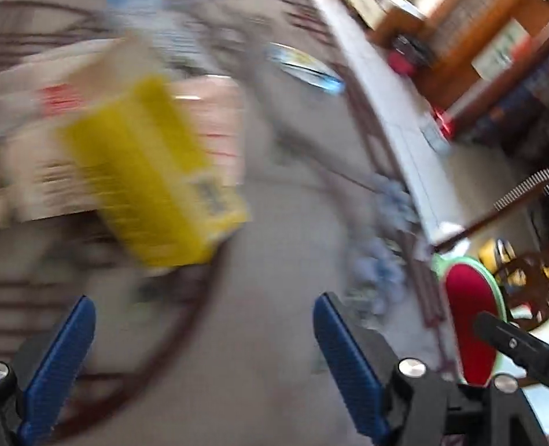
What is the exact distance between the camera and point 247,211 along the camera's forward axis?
0.285m

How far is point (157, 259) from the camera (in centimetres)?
20.8

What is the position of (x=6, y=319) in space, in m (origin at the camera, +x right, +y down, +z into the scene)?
(-0.160, 0.063, 0.167)

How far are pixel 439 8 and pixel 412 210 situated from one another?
253.6 centimetres

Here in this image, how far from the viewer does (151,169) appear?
0.187 metres

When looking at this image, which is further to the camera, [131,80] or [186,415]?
[186,415]

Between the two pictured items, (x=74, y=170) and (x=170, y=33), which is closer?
(x=74, y=170)

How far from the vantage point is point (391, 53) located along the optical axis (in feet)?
7.558

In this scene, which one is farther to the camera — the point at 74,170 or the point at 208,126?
the point at 208,126

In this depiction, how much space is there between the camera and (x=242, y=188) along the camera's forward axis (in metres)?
0.292

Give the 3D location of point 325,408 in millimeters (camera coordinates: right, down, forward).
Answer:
(45, 141, 246)

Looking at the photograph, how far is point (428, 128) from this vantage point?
2.067 metres

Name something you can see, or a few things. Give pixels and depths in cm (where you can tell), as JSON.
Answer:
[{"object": "red bin", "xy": [472, 323]}, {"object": "yellow carton", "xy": [151, 166], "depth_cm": 18.7}, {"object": "patterned rug", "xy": [267, 199], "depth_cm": 29.9}]

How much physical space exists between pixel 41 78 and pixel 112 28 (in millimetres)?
159

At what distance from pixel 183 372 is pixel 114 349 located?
0.047 meters

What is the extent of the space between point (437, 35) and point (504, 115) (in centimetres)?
75.8

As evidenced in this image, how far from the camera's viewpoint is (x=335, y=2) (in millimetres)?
2491

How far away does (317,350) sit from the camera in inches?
10.37
